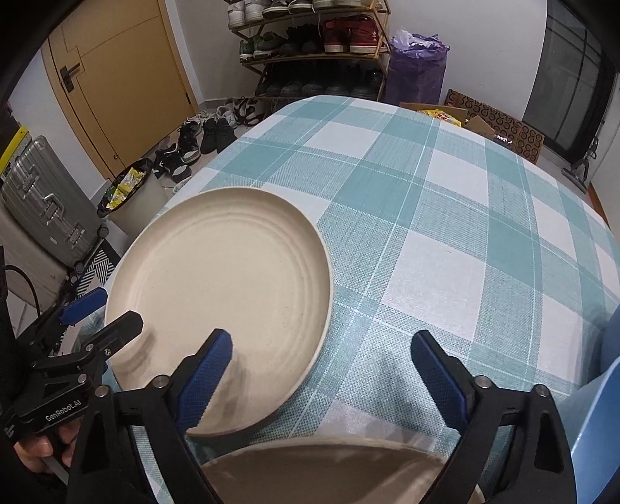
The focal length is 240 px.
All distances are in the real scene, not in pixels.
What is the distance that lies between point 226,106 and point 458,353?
61.48 inches

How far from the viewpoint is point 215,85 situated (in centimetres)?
126.3

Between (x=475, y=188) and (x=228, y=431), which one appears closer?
(x=228, y=431)

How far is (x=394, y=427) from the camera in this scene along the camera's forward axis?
12.0 cm

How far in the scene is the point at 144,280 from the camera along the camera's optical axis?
0.574 ft

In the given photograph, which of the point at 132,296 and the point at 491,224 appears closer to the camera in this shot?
the point at 132,296

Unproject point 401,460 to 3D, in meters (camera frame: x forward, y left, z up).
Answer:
(0.087, -0.041, -0.099)

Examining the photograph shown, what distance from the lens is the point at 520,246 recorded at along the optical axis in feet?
0.57

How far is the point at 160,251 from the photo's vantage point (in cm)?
18.8

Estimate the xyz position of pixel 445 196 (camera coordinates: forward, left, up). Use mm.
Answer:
(209, -125, 72)

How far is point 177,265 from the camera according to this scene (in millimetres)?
183

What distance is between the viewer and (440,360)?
0.08 meters

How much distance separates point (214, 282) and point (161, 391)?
122 millimetres

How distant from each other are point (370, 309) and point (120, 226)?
0.86 meters

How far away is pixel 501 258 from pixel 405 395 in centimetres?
14.8

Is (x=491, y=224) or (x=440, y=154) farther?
(x=440, y=154)

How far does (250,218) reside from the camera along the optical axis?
195mm

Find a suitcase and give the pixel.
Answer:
(43, 202)
